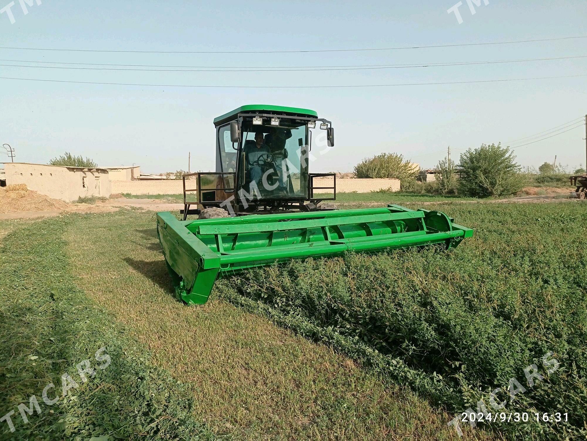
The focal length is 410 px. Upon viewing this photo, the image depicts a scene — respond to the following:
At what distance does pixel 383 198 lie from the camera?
96.2ft

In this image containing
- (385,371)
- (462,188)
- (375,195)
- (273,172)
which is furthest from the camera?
(375,195)

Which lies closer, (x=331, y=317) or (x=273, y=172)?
(x=331, y=317)

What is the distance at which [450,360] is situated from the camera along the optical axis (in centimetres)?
296

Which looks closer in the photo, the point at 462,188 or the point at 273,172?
the point at 273,172

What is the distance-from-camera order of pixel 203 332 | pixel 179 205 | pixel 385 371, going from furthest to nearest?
1. pixel 179 205
2. pixel 203 332
3. pixel 385 371

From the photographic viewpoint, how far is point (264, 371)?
3123 millimetres

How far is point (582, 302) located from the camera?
3.38 meters

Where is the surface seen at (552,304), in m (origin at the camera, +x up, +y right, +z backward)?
(-0.66, 2.05, -3.27)

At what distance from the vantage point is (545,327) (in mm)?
2984

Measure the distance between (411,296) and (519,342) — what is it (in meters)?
1.00

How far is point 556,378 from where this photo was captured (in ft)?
7.98

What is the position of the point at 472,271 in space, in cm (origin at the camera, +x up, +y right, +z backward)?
(-53, 184, -426)

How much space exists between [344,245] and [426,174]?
47257mm

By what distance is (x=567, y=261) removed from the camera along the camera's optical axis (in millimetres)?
5229

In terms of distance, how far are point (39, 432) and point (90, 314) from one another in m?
1.92

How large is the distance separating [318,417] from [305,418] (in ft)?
0.27

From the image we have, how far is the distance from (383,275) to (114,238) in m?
7.60

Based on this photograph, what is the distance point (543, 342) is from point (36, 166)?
26641 millimetres

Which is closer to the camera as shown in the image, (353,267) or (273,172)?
(353,267)

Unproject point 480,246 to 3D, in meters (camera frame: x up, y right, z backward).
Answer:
(-0.39, 2.83, -6.27)

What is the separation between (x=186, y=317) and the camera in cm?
423

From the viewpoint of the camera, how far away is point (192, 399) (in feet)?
9.00
